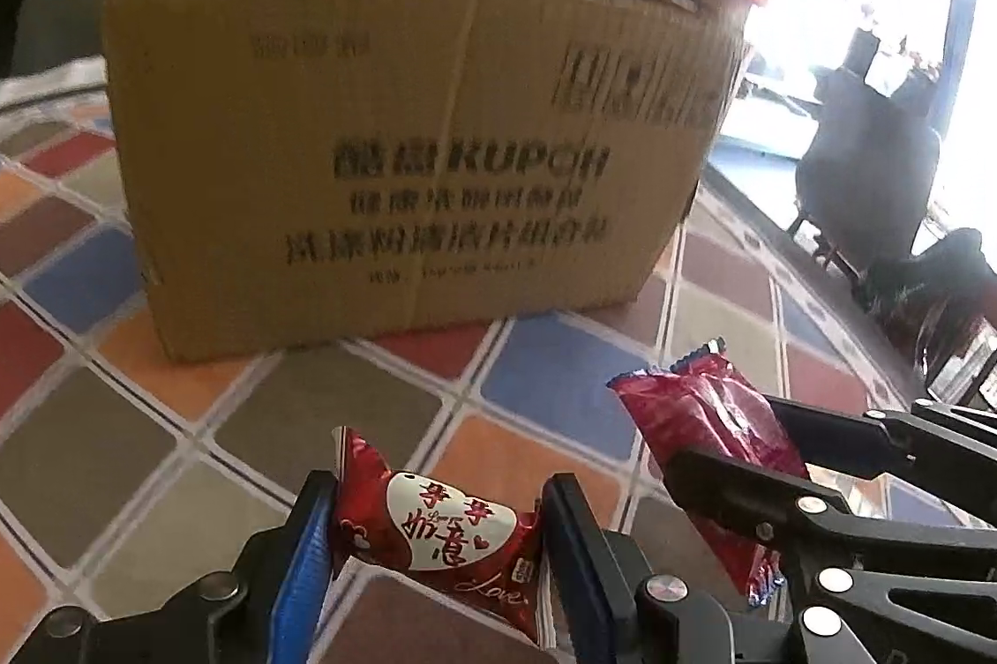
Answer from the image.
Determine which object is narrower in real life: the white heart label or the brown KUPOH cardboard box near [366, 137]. white heart label
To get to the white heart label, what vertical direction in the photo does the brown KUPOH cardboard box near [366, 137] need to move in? down
